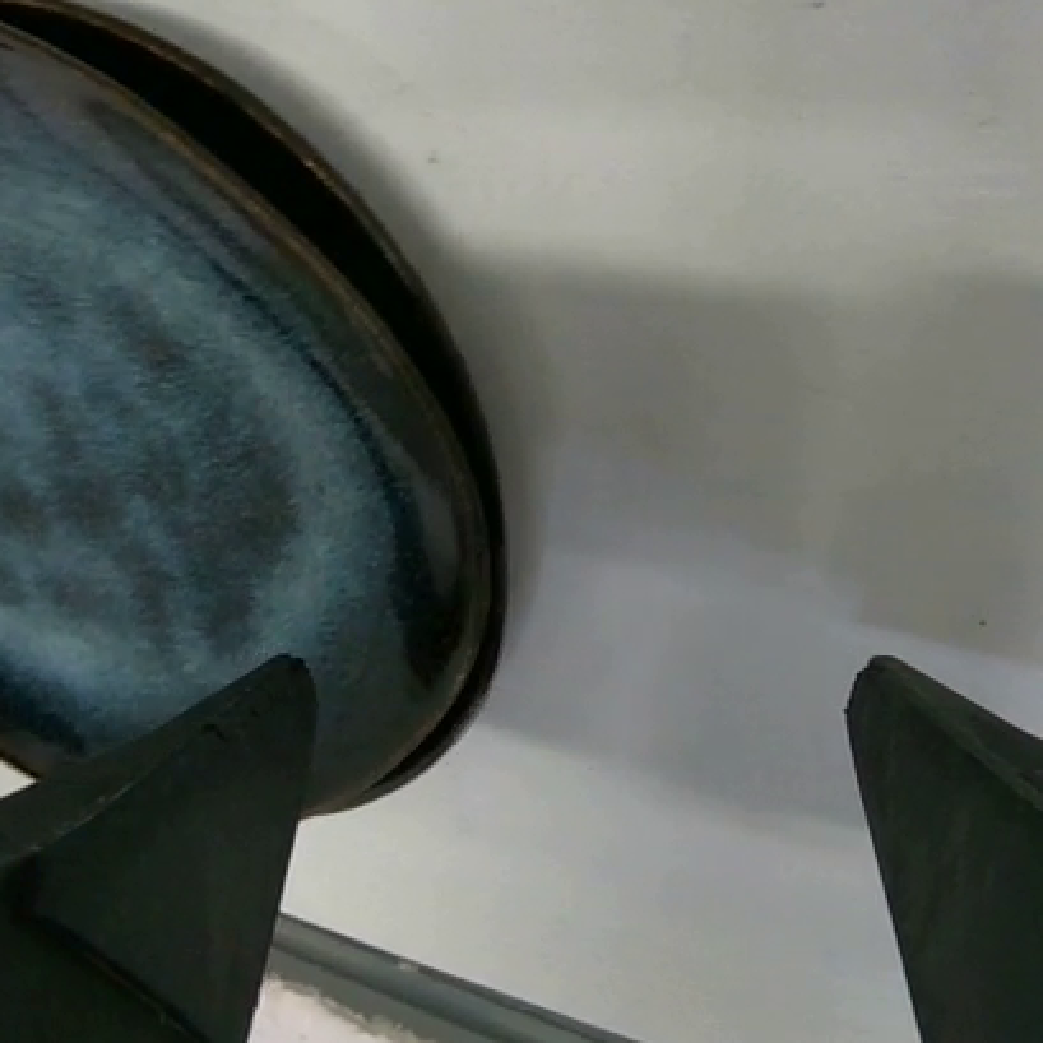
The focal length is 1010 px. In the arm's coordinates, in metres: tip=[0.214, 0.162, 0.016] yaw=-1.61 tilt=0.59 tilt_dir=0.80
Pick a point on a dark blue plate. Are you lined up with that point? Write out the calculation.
Dark blue plate: pixel (108, 455)
Where the gripper would land: (661, 583)
Error right in the image ≈ -0.104 m
Error up in the image ≈ 0.015 m
Image right, in the arm's axes = (cos(yaw), sin(yaw)) = (cos(-1.61), sin(-1.61)) = (-0.039, -0.999)
Image up, in the arm's axes = (-sin(yaw), cos(yaw)) = (0.999, -0.039)
Move = error right · image right + error up · image up = -0.104 · (-0.039, -0.999) + 0.015 · (0.999, -0.039) = (0.019, 0.103) m
New position = tip + move = (0.214, 0.162) + (0.019, 0.103) = (0.233, 0.265) m
Length of the move = √(0.019² + 0.103²) = 0.105 m
Lined up (within 0.02 m)? 0.105 ≥ 0.02, so no
